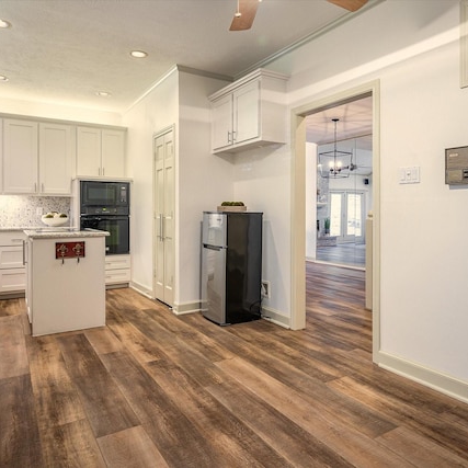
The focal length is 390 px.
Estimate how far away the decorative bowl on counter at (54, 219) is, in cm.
467.6
